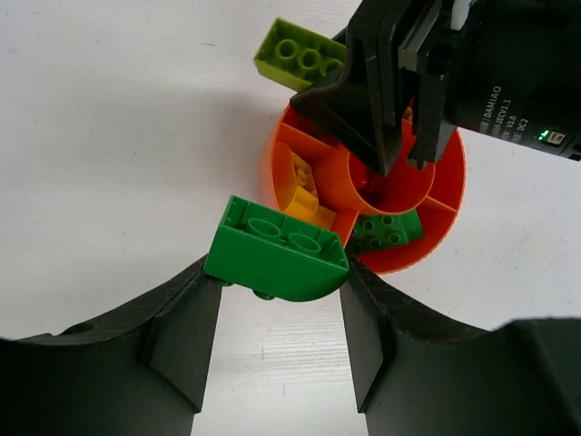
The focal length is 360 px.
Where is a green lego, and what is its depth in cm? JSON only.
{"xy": [285, 258], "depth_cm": 11.7}
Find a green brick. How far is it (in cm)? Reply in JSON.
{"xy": [376, 232], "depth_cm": 27.6}
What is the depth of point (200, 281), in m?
0.114
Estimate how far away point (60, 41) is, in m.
0.281
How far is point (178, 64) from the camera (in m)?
0.303
